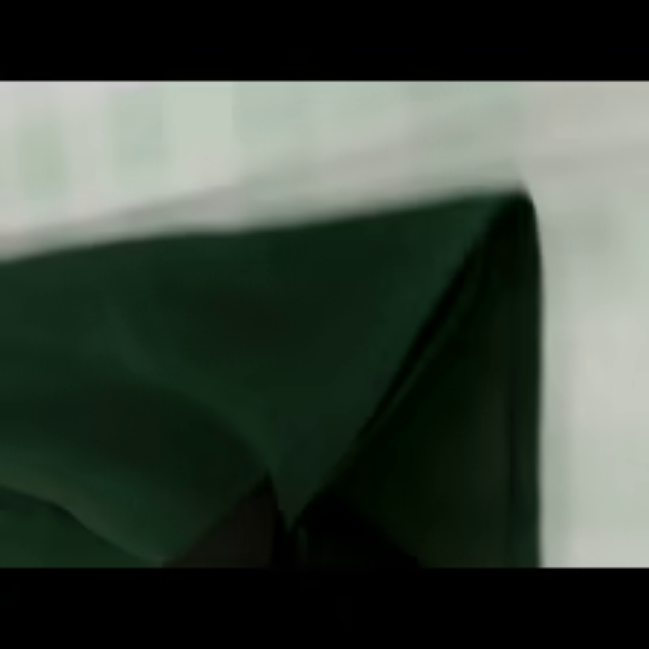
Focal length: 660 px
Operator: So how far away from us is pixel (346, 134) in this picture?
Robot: 25.8 cm
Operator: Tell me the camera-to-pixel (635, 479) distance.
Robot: 21.9 cm
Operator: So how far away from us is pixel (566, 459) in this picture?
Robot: 23.1 cm
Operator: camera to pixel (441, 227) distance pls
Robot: 23.8 cm
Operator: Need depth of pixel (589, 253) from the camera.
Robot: 21.3 cm
